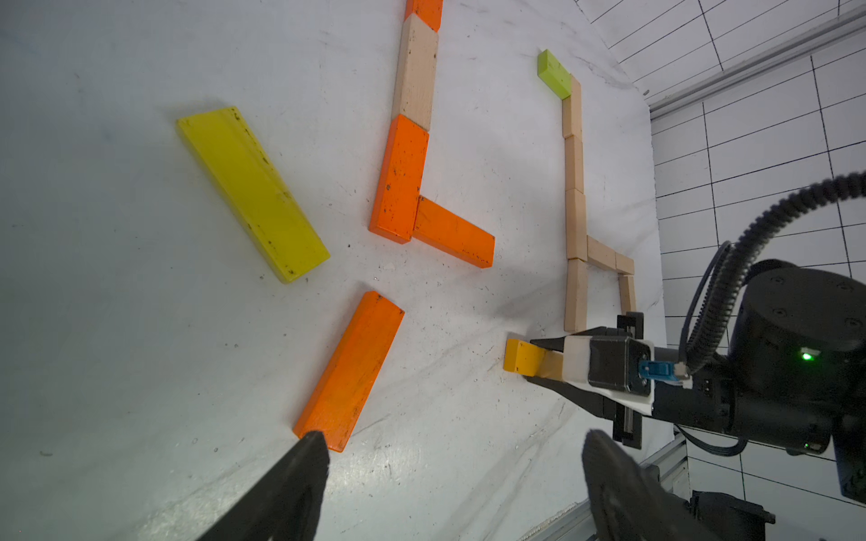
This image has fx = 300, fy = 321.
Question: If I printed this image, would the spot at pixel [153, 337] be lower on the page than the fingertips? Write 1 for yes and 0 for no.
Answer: 0

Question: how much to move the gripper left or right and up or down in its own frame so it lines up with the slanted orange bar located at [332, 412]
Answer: Left: 67 millimeters, then down: 59 millimeters

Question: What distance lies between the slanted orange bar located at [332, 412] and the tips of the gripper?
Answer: 108 millimeters

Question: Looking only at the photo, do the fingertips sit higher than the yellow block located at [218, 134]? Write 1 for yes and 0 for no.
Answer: 0

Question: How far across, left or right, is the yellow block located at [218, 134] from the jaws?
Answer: Left: 115 millimeters

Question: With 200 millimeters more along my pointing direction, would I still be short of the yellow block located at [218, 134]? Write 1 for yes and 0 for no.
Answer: 0

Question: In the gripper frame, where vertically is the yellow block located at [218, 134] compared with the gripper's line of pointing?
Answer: Up: 77 millimeters

